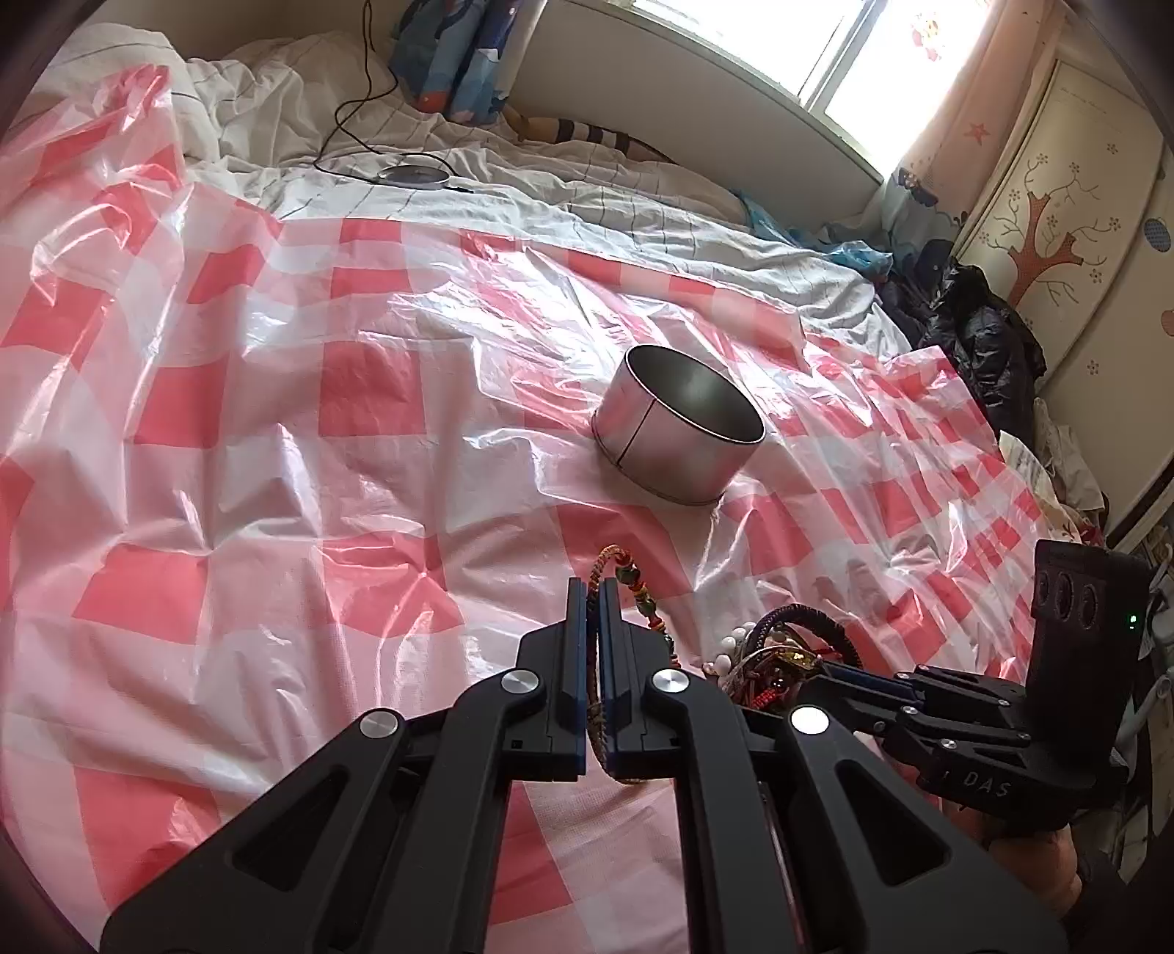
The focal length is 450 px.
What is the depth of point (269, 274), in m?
0.228
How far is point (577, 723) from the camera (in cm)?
6.9
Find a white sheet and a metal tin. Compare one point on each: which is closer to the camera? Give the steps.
White sheet: at (646, 227), depth ≈ 66.4 cm
Metal tin: at (674, 425), depth ≈ 23.1 cm
Compare the depths: 23.1 < 66.4
Closer: metal tin
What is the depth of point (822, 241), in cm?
112.0
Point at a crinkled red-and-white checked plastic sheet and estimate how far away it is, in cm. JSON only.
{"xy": [303, 472], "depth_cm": 17.8}
